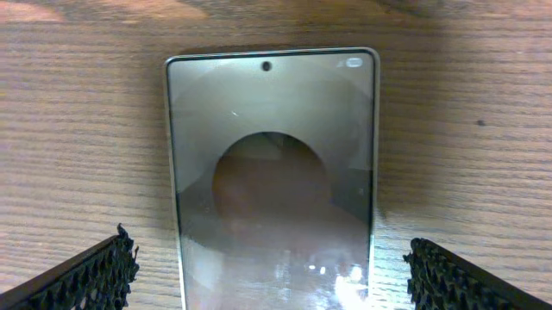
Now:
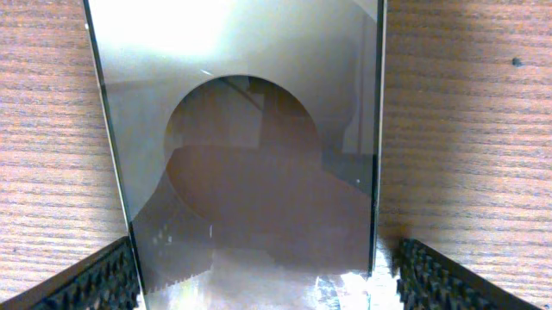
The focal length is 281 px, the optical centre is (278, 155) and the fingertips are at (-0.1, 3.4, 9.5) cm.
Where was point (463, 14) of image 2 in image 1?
[437, 88]
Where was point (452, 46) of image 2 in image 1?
[431, 111]
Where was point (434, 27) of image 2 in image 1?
[416, 97]
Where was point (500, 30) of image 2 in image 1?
[466, 100]
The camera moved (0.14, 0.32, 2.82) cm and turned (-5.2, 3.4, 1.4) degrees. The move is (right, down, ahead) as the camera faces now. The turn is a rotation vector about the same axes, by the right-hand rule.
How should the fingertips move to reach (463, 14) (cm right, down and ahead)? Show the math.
In image 1: (437, 88)
Lens distortion: small
With the camera's turn undone = (437, 88) rotated by (5.2, -3.4, -1.4) degrees = (418, 59)
Disparity in x = 418 - 463 = -45 px
Pixels from centre = 418 - 278 = 140 px
Depth = (focal length · move right - pixels from centre · move ahead) / disparity = (281 · 0.14 - 140 · 2.82) / (-45) = (39.34 - 394.8) / (-45) = -355.46 / (-45) = 7.9 cm
Right of the camera = (x - centre x) · depth / focal length = (463 - 278) · 7.9 / 281 = 5.2 cm
Down from the camera = (y - centre y) · depth / focal length = (14 - 155) · 7.9 / 281 = -4.0 cm
From the fingertips = (right, down, depth) - fingertips = (5.2, -4.0, 7.9) - (-0.1, 3.4, 9.5) = (5.3, -7.4, -1.6) cm
Between the fingers? no
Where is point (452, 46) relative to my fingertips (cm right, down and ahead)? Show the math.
In image 1: (431, 111)
Lens distortion: small
With the camera's turn undone = (431, 111) rotated by (5.2, -3.4, -1.4) degrees = (411, 83)
Disparity in x = 411 - 452 = -41 px
Pixels from centre = 411 - 278 = 133 px
Depth = (focal length · move right - pixels from centre · move ahead) / disparity = (281 · 0.14 - 133 · 2.82) / (-41) = (39.34 - 375.06) / (-41) = -335.72 / (-41) = 8.2 cm
Right of the camera = (x - centre x) · depth / focal length = (452 - 278) · 8.2 / 281 = 5.1 cm
Down from the camera = (y - centre y) · depth / focal length = (46 - 155) · 8.2 / 281 = -3.2 cm
From the fingertips = (right, down, depth) - fingertips = (5.1, -3.2, 8.2) - (-0.1, 3.4, 9.5) = (5.2, -6.6, -1.3) cm
Between the fingers? no
